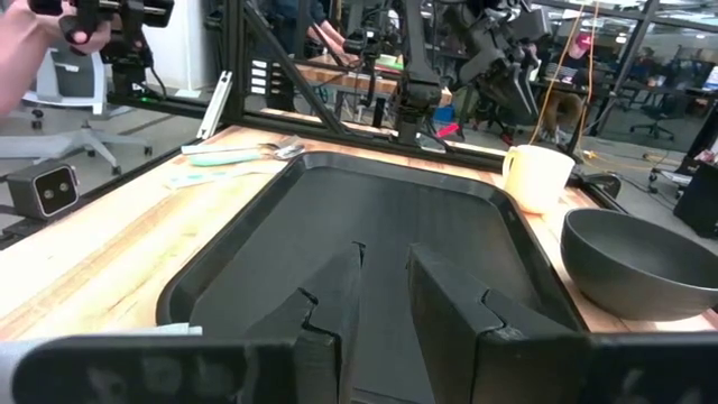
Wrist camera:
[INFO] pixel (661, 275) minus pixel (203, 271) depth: 7.5 cm
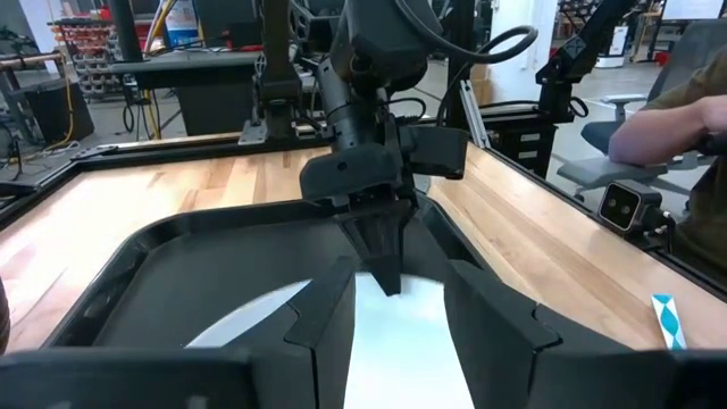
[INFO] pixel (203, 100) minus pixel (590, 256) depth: 210.4 cm
